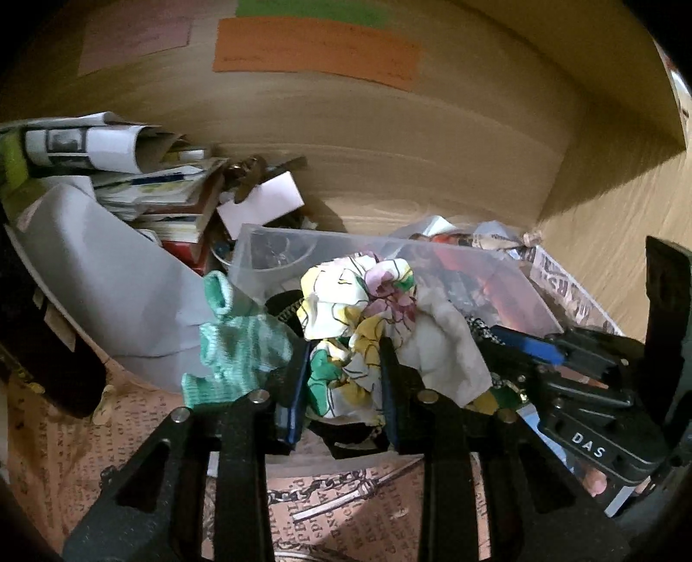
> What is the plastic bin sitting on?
It sits on a brownish surface covered with printed text.
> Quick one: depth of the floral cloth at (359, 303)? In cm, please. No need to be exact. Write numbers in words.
eleven centimetres
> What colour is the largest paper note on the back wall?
It is orange.
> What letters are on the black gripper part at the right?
The letters read DAS.
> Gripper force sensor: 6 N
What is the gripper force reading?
6 N
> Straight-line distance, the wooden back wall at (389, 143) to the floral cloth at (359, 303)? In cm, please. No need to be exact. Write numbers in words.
twenty-three centimetres
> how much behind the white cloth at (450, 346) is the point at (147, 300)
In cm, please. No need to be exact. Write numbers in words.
four centimetres
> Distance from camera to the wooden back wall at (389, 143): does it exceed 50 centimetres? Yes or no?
no
